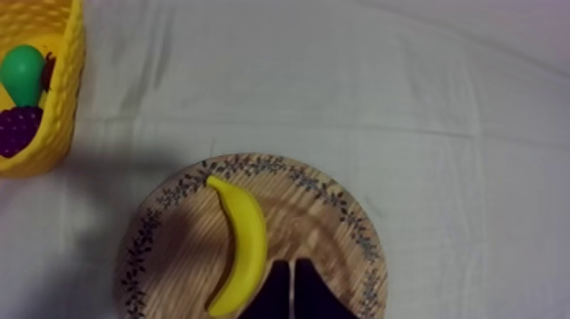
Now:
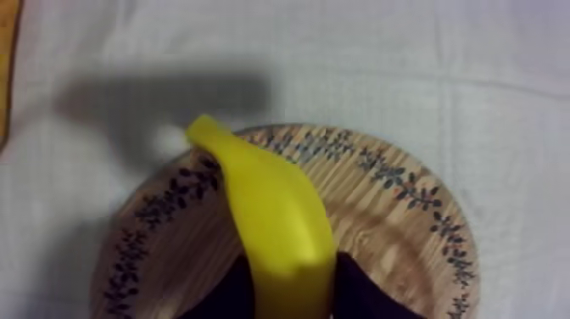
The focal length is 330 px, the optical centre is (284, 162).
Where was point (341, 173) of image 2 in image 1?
[278, 181]
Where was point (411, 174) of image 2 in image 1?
[323, 183]
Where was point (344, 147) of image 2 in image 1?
[280, 166]
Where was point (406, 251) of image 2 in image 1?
[324, 234]
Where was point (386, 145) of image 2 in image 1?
[305, 165]
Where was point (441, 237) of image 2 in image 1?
[348, 225]
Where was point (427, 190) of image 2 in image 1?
[335, 194]
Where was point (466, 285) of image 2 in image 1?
[373, 262]
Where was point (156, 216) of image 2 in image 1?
[168, 201]
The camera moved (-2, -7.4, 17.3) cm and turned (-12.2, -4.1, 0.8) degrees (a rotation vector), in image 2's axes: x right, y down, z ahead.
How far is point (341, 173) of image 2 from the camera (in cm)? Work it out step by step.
In image 1: (278, 181)
Lens distortion: small
Without the rotation = (278, 181) rotated by (12.2, 4.1, -0.8) degrees = (302, 110)
Parallax in y = 110 - 173 = -63 px
Pixels from centre = 110 - 162 = -52 px
Depth = (focal length * move down - pixels from centre * move ahead) / parallax = (330 * (-7.4) - (-52) * 17.3) / (-63) = (-2442 - (-899.6)) / (-63) = -1542.4 / (-63) = 24.5 cm
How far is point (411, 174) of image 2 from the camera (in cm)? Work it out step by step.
In image 1: (323, 183)
Lens distortion: too large to triangulate
Depth ≈ 25.3 cm
